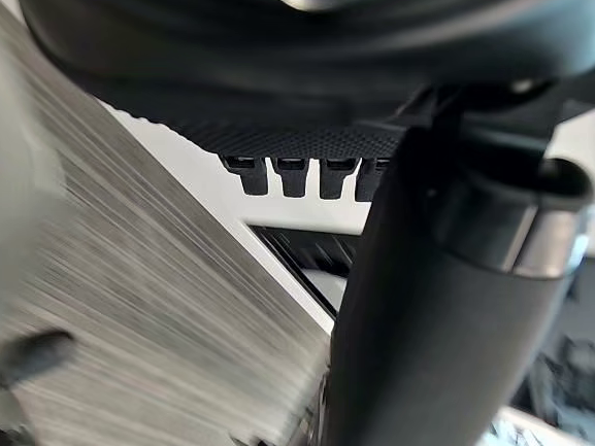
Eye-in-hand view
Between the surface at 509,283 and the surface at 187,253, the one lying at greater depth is the surface at 187,253.
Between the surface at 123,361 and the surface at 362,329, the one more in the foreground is the surface at 362,329.
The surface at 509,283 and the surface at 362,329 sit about 24 millimeters from each other.
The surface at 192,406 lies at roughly 705 millimeters from the camera.
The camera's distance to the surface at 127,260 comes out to 608 millimeters.
